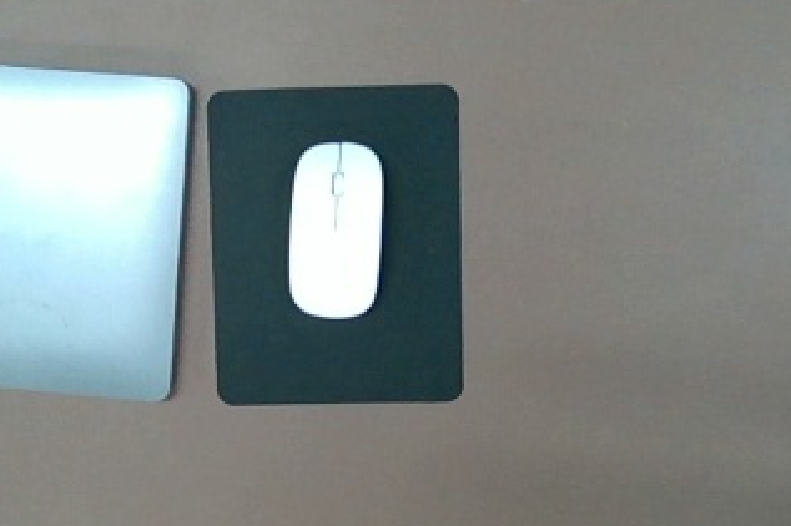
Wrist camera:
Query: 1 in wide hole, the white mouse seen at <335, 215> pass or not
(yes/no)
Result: no
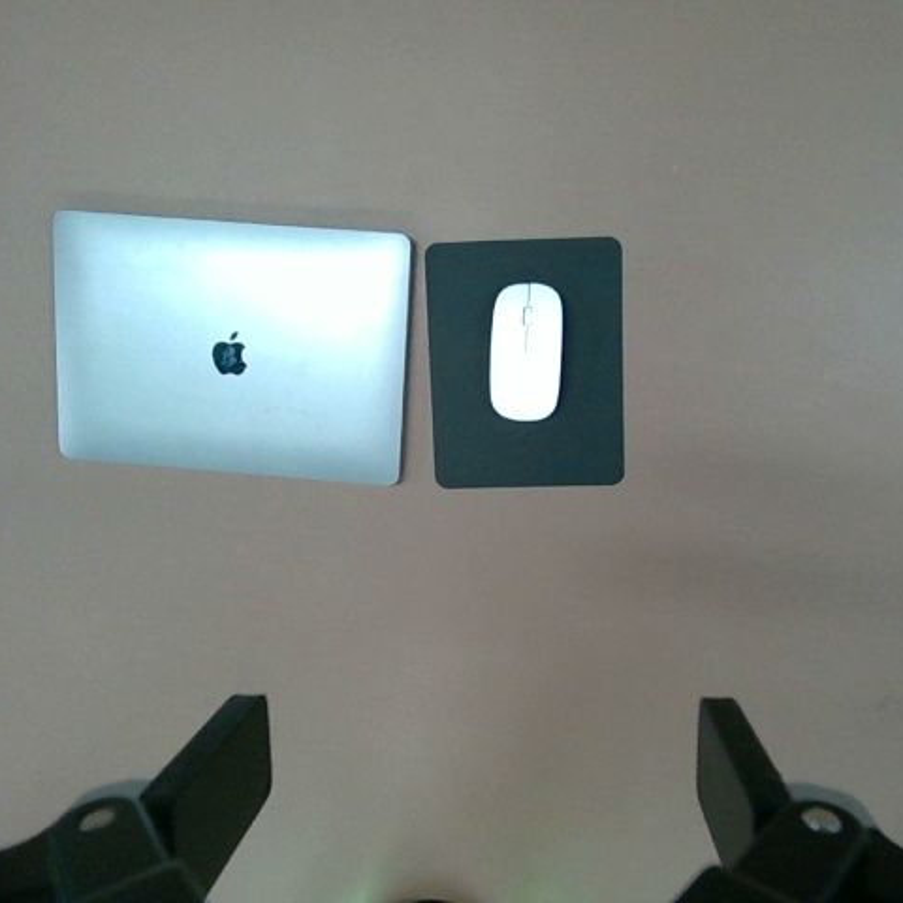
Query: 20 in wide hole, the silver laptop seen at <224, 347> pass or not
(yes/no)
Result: yes
